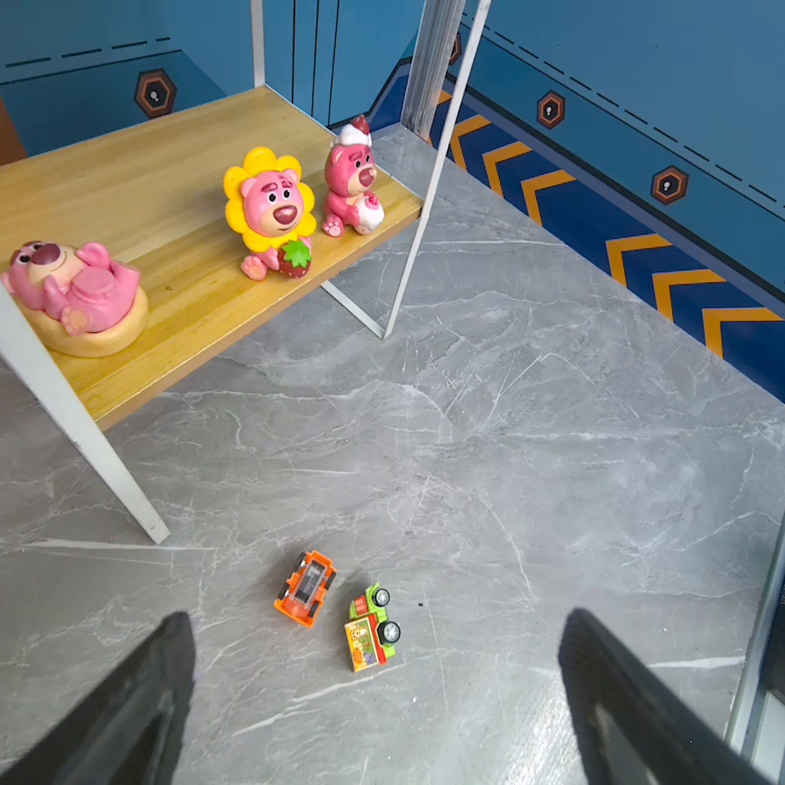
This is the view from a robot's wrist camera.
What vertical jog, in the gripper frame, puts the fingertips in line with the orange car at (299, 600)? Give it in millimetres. Down: 181 mm.
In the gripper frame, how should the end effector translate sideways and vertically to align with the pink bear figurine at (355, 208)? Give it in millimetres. Left: 14 mm, up: 53 mm.
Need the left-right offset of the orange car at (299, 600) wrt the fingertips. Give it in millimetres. Left: 56 mm.
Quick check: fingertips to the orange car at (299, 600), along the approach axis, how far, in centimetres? 15 cm.
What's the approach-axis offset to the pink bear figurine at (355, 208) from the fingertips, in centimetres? 26 cm.
